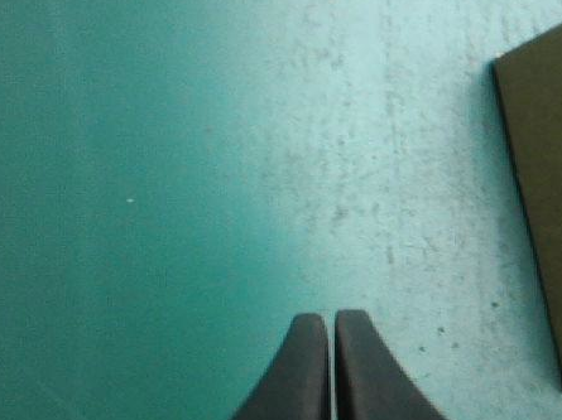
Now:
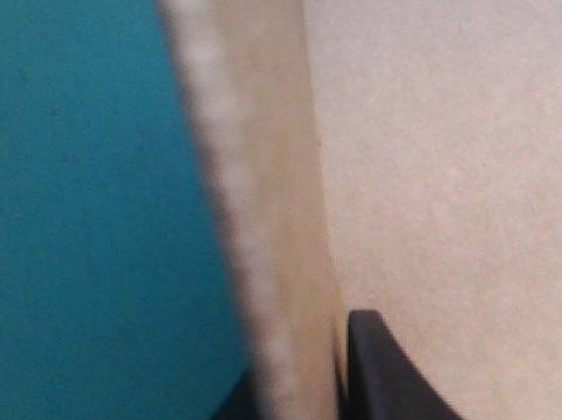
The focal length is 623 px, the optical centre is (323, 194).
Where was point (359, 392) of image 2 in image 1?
on the gripper
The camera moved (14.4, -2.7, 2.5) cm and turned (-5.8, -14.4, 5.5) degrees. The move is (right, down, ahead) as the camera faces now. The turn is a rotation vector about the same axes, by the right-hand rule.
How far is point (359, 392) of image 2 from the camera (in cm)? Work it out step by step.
Same point in image 1: it moves with the camera, so can't triangulate
Estimated depth ≈ 9.4 cm
